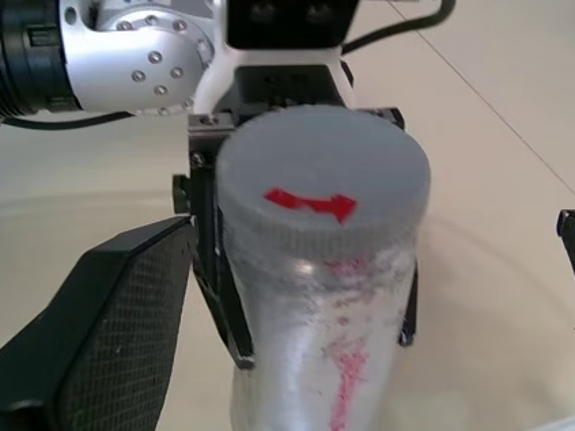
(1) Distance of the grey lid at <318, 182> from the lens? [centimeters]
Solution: The grey lid at <318, 182> sits about 10.2 centimeters away.
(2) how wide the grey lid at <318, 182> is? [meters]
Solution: I'd put it at 0.041 meters.
